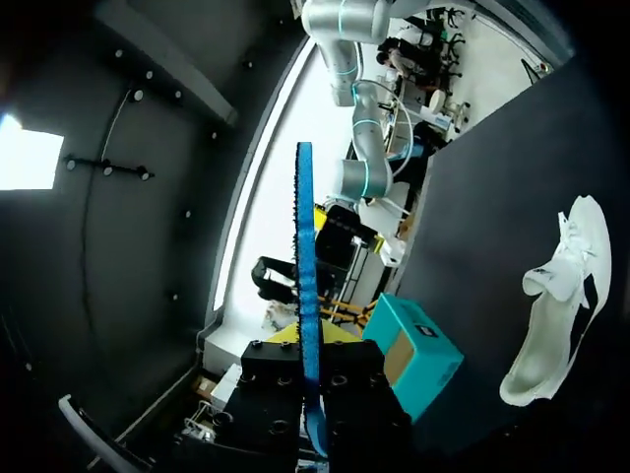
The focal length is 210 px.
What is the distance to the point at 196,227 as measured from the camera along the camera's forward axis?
305.0 centimetres

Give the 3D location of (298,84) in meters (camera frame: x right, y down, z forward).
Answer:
(-0.259, -2.856, 2.988)

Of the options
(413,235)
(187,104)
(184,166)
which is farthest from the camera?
(184,166)

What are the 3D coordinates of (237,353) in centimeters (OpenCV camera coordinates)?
(-125.4, 185.9, 294.8)

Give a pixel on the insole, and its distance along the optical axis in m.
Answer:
[306,295], 0.075 m

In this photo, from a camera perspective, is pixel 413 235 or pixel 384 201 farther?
pixel 384 201

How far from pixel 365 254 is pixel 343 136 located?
6.242 feet

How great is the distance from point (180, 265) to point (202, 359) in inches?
70.35

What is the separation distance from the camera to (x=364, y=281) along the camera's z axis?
3.17m

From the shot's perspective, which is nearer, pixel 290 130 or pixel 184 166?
pixel 184 166

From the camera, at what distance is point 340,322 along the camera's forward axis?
9.608 ft

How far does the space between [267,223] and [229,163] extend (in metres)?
1.15

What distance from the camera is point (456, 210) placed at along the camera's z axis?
1.829 ft

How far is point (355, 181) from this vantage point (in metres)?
0.47

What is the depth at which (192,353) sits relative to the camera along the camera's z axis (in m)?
3.05

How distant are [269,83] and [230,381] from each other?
4.81 metres

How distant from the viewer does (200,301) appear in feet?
10.20

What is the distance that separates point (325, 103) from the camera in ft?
9.70
